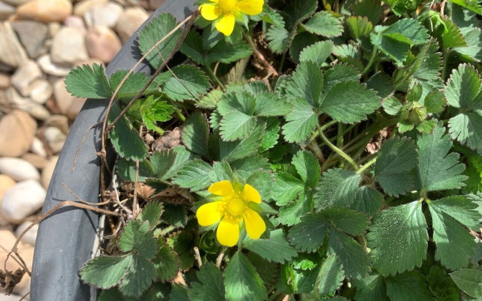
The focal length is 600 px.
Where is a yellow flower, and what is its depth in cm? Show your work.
Position in the image: (232, 212)
Edge pixels: (208, 191), (262, 233)
Size in the image = √((262 − 208)² + (233 − 191)²) = 68 px
Actual size ≈ 2.1 cm
Distance from the camera = focal length × actual size ÷ size in the image = 600 × 2.1 ÷ 68 = 18.5 cm
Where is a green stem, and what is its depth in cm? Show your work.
Position in the image: (337, 149)
Edge pixels: (317, 127), (357, 169)
Size in the image = √((357 − 317)² + (169 − 127)²) = 58 px
Actual size ≈ 2.1 cm
Distance from the camera = focal length × actual size ÷ size in the image = 600 × 2.1 ÷ 58 = 21.7 cm
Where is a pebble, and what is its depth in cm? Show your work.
Position in the image: (32, 36)
Edge pixels: (22, 20), (42, 54)
Size in the image = √((42 − 22)² + (54 − 20)²) = 39 px
Actual size ≈ 2.1 cm
Distance from the camera = focal length × actual size ÷ size in the image = 600 × 2.1 ÷ 39 = 32.3 cm
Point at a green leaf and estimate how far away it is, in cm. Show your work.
Position in the image: (398, 238)
Edge pixels: (385, 274), (412, 202)
Size in the image = √((412 − 385)² + (274 − 202)²) = 77 px
Actual size ≈ 2.5 cm
Distance from the camera = focal length × actual size ÷ size in the image = 600 × 2.5 ÷ 77 = 19.5 cm
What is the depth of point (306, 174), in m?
0.206
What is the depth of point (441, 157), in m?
0.202
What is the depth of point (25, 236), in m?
0.297
